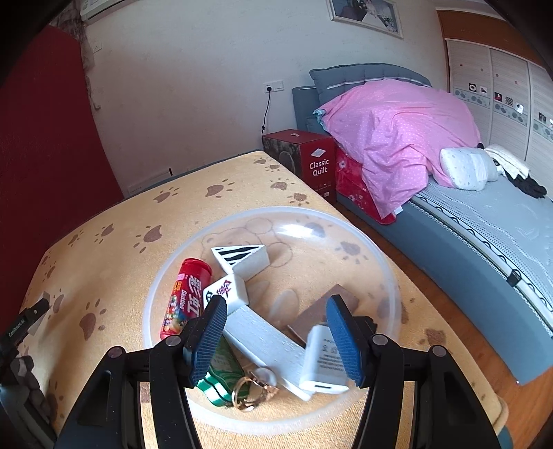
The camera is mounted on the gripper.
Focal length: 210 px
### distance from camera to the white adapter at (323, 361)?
11.6 centimetres.

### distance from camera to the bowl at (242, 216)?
24.8 centimetres.

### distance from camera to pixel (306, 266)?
22.1 centimetres.

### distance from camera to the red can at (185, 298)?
17.2 centimetres.

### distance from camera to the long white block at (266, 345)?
14.3 centimetres.

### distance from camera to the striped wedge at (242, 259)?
19.7 centimetres.

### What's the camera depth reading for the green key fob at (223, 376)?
11.7 centimetres.

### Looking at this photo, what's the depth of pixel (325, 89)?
127.2 centimetres.

